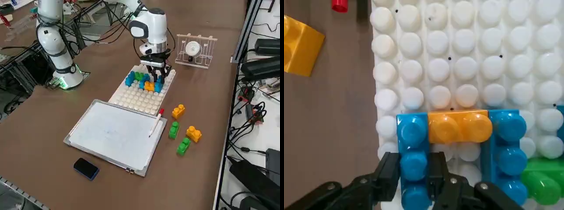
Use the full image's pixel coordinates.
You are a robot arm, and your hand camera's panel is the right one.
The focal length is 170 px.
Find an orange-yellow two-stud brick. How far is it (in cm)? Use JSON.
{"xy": [460, 126], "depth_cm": 16.4}
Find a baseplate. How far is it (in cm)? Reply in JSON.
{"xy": [467, 57], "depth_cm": 19.2}
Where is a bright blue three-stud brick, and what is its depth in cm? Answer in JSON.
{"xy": [413, 161], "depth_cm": 12.9}
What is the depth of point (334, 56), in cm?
23.7
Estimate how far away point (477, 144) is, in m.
0.196
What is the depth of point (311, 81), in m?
0.240
